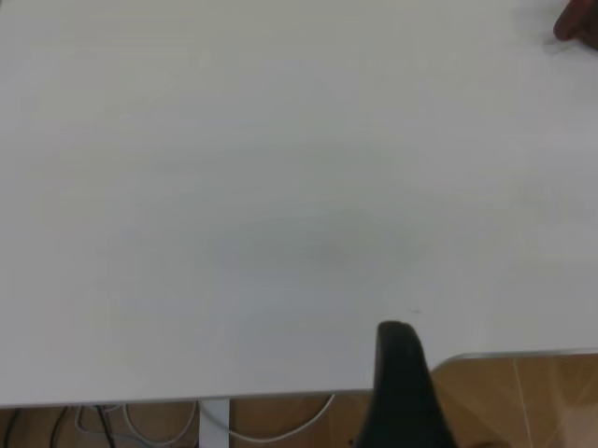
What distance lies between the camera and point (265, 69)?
1.896 feet

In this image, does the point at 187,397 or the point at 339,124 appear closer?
the point at 187,397

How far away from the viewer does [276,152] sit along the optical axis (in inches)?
21.17

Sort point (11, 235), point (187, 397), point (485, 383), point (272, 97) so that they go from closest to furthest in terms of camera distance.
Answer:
point (187, 397)
point (11, 235)
point (272, 97)
point (485, 383)

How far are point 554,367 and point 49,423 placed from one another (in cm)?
107.9

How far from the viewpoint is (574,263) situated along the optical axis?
0.488 m

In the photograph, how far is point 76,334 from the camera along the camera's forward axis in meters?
0.471

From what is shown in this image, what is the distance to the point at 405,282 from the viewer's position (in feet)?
1.586

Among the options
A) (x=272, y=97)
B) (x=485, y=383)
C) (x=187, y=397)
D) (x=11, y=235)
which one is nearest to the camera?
(x=187, y=397)

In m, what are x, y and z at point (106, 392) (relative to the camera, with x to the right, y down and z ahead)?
(-0.155, 0.127, 0.452)

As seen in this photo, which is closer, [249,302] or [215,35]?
[249,302]

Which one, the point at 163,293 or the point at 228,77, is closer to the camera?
the point at 163,293

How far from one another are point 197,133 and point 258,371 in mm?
236

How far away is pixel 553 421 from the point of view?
3.876ft

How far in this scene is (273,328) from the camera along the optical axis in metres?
0.469

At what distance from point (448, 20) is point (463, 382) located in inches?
32.95

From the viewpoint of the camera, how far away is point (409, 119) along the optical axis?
550mm

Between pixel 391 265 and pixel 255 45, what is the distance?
0.900ft

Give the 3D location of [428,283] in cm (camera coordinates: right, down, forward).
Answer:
(10.4, 4.4, 48.3)

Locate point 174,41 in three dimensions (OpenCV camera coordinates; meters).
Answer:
(-0.135, -0.196, 0.596)

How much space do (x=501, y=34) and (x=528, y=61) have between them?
4.2cm

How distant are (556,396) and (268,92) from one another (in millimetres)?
972

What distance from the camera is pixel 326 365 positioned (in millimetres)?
457
